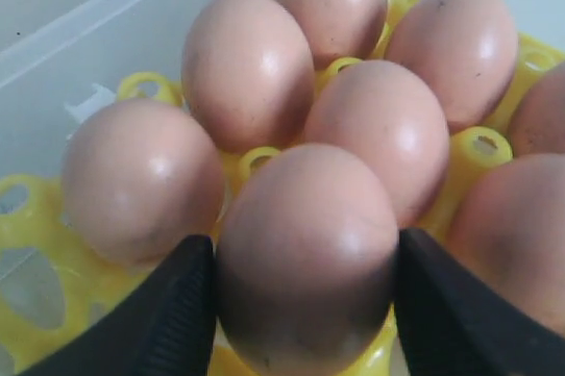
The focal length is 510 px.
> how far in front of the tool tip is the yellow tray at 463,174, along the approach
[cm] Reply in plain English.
In the pointing direction, the distance still to close between the jaws and the yellow tray at 463,174 is 3.2 centimetres.
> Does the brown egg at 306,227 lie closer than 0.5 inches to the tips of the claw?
No
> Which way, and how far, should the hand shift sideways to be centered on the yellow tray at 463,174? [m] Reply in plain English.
Measured left/right from the fingertips, the yellow tray at 463,174 sits 0.047 metres to the right.
